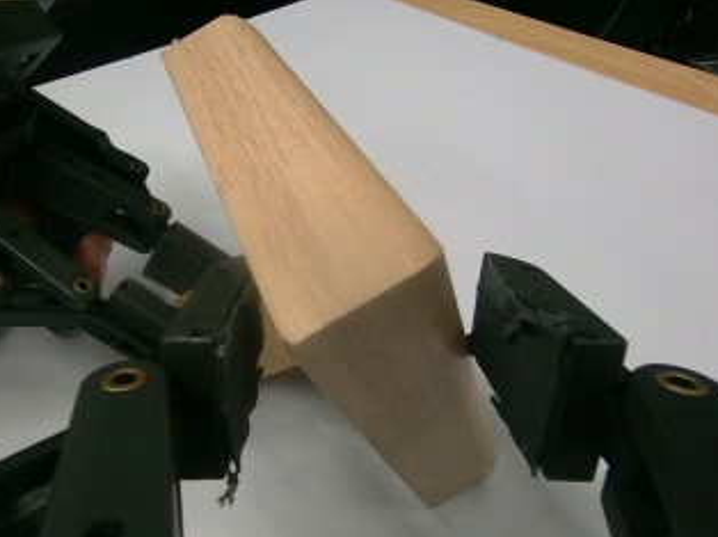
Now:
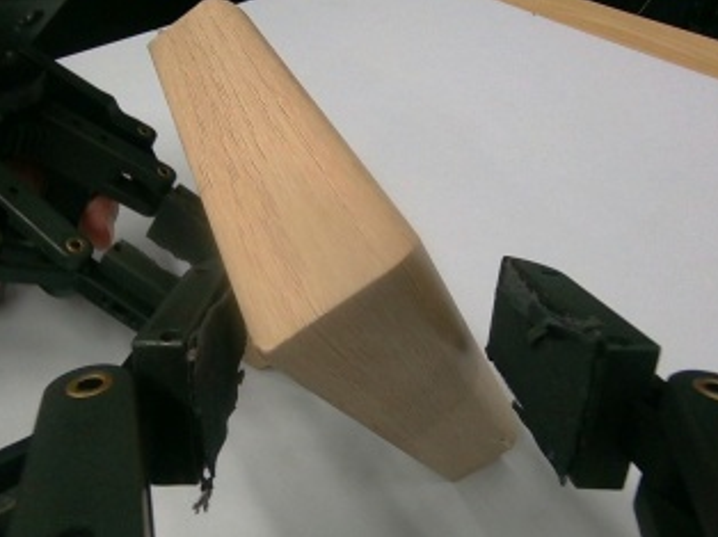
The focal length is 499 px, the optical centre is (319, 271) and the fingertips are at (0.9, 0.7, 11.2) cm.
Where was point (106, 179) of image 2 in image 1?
[100, 216]
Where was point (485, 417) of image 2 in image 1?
[471, 438]
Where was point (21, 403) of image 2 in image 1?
[22, 436]
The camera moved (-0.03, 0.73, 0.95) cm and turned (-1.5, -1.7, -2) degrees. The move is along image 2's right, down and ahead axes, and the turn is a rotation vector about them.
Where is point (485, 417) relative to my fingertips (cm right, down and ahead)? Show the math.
Same point in image 1: (471, 438)
Lens distortion: small, but there's too little parallax to triangulate reliably
Depth by eye ~ 12.9 cm
Right of the camera = (x - centre x) * depth / focal length = (485 - 319) * 12.9 / 499 = 4.3 cm
Down from the camera = (y - centre y) * depth / focal length = (417 - 271) * 12.9 / 499 = 3.8 cm
From the fingertips = (right, down, depth) - fingertips = (4.3, 3.8, 12.9) - (0.9, 0.7, 11.2) = (3.4, 3.1, 1.7) cm
Between the fingers? no
